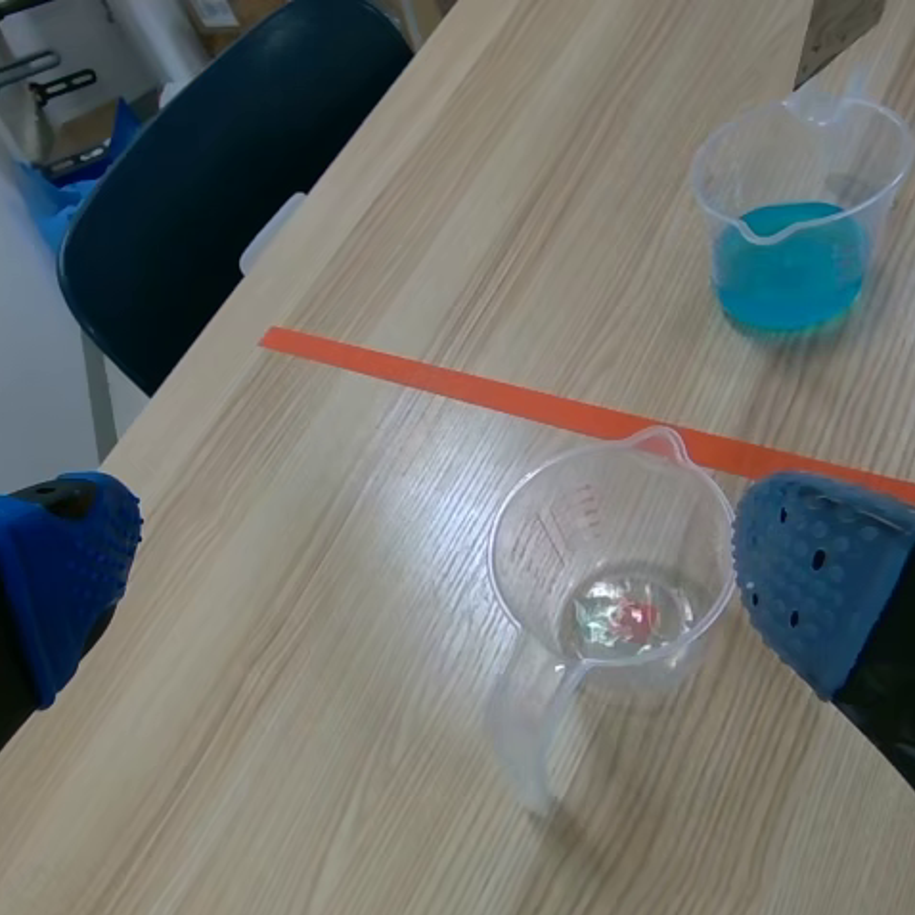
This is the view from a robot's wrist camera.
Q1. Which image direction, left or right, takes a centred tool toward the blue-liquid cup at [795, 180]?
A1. right

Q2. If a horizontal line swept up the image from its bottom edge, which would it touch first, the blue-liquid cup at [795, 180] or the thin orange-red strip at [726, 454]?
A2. the thin orange-red strip

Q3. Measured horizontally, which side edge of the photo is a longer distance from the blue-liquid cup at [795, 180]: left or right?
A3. left

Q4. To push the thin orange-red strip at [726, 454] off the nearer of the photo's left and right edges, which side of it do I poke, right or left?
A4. left

